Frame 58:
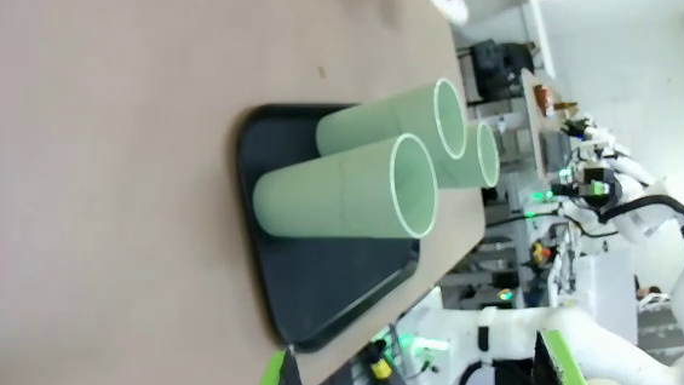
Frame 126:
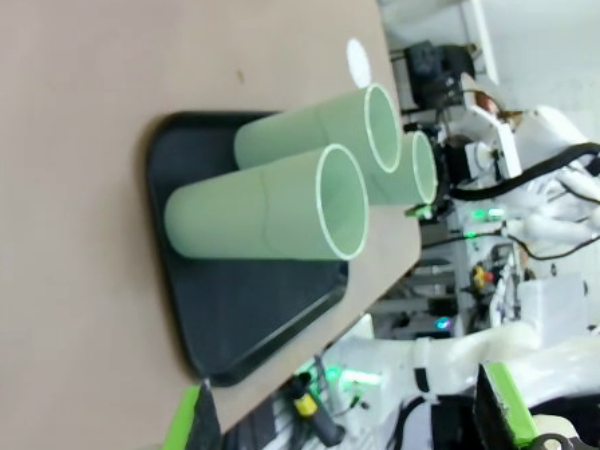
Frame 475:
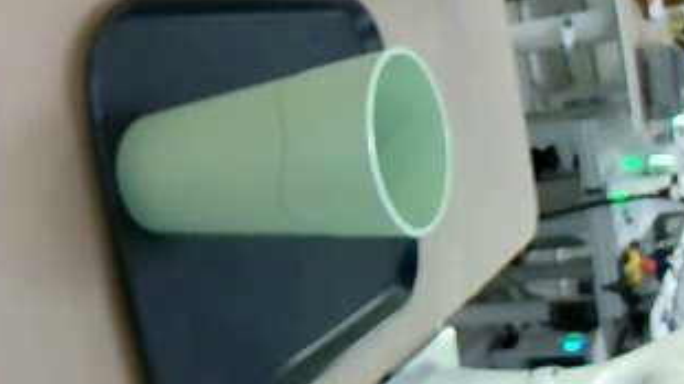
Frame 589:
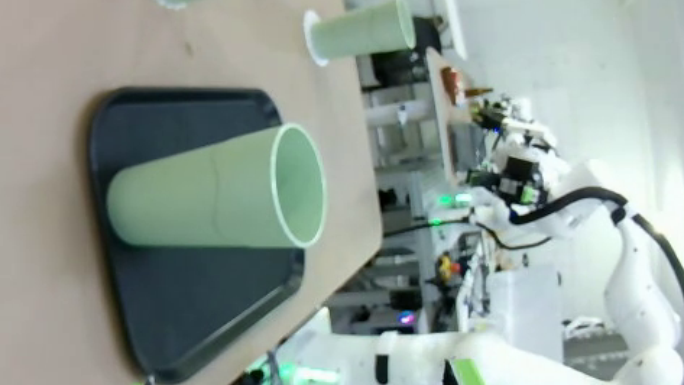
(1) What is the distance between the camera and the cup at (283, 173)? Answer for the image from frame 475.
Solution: 35.1 cm
